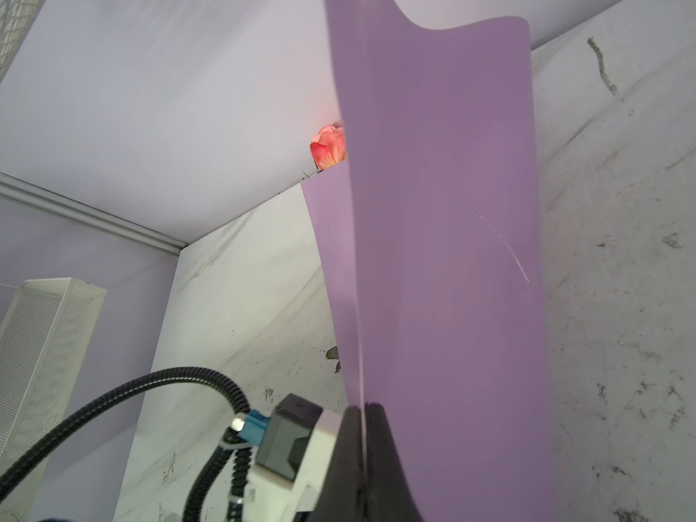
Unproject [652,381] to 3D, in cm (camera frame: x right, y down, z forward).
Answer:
(19.2, 7.1, 17.8)

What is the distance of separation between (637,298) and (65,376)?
28.37 inches

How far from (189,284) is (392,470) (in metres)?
0.688

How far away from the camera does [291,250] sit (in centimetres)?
45.7

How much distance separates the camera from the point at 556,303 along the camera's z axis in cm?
22.1

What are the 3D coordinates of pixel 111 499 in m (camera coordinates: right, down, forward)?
(-0.454, 0.429, 0.598)

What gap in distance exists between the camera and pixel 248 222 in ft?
1.882

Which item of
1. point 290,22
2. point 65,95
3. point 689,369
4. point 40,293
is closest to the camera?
point 689,369

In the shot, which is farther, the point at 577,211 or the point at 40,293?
the point at 40,293

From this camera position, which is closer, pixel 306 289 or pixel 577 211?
pixel 577 211

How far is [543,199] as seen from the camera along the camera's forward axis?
0.811 ft

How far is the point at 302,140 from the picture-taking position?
44.5cm

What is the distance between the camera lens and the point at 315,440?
158mm

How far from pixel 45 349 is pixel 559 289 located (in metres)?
0.657

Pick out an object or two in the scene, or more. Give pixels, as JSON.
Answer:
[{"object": "pink rose", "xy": [328, 149]}]

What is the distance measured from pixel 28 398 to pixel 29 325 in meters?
0.162

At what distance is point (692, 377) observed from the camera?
0.167m

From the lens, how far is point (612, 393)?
188 mm
